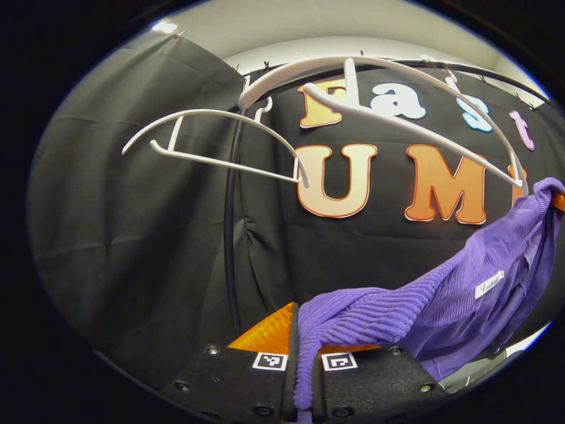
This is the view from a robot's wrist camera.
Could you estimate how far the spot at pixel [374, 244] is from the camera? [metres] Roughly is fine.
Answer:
0.61 metres.
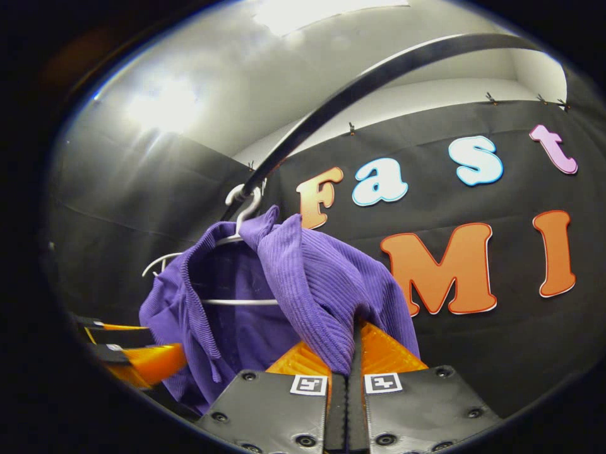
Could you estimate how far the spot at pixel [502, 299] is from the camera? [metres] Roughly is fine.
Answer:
0.34 metres.
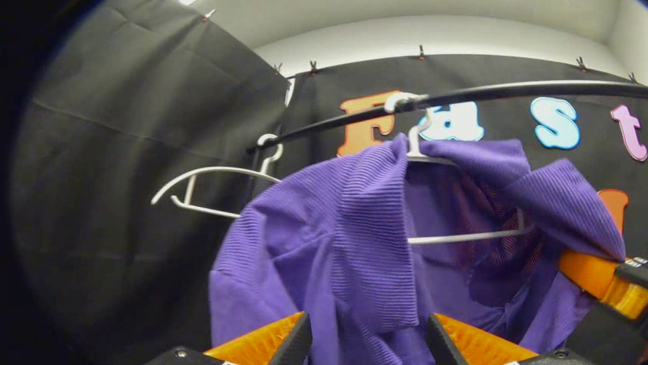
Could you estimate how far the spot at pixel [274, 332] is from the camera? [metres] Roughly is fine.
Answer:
0.12 metres.
